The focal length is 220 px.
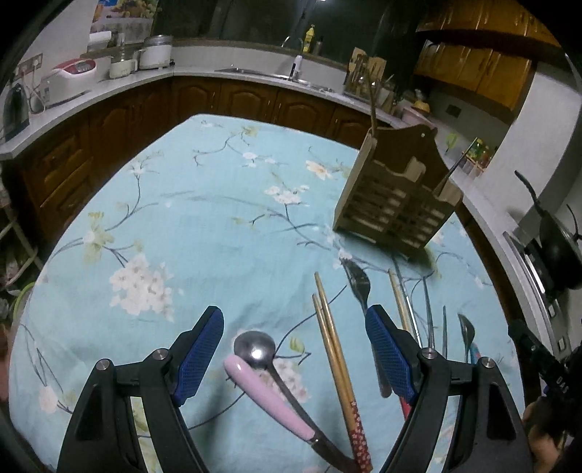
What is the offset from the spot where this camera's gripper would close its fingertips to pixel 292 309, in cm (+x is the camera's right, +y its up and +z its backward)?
(-0.2, -2.6, -9.1)

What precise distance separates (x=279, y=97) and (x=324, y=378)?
140.4cm

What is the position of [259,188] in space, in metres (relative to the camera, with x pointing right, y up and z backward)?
(-0.055, 0.094, -0.341)

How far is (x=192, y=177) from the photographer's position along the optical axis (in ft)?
1.041

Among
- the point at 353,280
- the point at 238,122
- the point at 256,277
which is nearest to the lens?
the point at 256,277

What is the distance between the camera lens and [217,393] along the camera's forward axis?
14.8 cm

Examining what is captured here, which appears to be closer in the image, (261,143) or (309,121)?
(261,143)

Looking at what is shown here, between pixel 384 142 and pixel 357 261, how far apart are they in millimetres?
177

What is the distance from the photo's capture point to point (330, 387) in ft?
0.580

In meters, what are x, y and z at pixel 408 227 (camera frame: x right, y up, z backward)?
(0.166, 0.032, -0.295)

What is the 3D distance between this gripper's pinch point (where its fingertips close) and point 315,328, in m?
0.097

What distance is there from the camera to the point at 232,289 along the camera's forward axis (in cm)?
21.7

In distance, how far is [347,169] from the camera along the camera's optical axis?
18.88 inches

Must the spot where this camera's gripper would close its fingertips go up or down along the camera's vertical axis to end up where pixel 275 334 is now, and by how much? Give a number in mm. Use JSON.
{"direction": "down", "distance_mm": 45}

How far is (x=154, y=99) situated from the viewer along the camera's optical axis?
90.9cm

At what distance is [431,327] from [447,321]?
0.043 metres

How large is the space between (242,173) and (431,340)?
38.6 centimetres

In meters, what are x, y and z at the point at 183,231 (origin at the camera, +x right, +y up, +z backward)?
(-0.133, 0.021, -0.247)

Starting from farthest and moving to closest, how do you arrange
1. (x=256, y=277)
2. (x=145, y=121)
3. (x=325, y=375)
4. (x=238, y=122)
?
(x=145, y=121), (x=238, y=122), (x=256, y=277), (x=325, y=375)

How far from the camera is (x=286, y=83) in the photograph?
3.471 ft

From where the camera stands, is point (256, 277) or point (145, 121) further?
point (145, 121)

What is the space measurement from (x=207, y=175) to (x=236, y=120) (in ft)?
0.972

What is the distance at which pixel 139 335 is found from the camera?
156 millimetres

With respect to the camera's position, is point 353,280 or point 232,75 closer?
point 353,280

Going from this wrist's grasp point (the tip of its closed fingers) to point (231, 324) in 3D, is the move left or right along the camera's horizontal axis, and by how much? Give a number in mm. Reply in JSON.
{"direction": "left", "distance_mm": 58}

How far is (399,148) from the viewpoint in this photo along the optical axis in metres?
0.279
